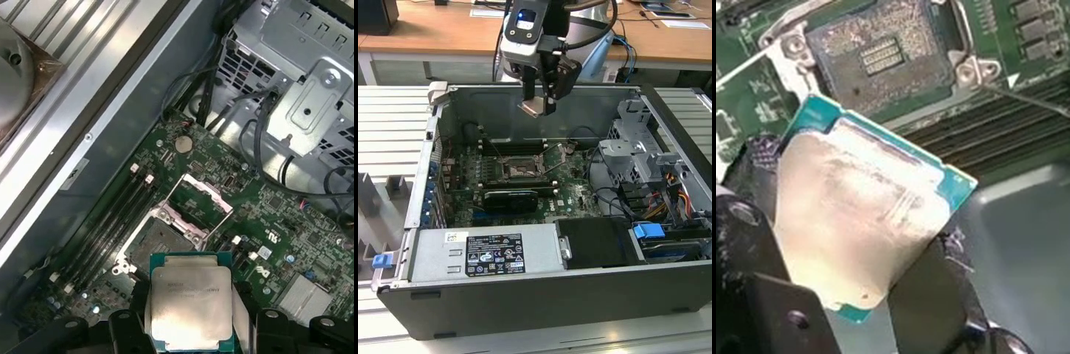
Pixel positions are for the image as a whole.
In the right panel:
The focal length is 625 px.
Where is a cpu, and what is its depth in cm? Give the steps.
Location: (850, 206)
Edge pixels: (775, 172), (918, 253)
Span in the image = √((918 − 775)² + (253 − 172)²) = 164 px
Physical span ≈ 4.0 cm
Depth = focal length × physical span ÷ span in the image = 625 × 4.0 ÷ 164 = 15.2 cm
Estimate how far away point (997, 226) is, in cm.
31.8
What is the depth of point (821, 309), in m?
0.093
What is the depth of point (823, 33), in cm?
29.1
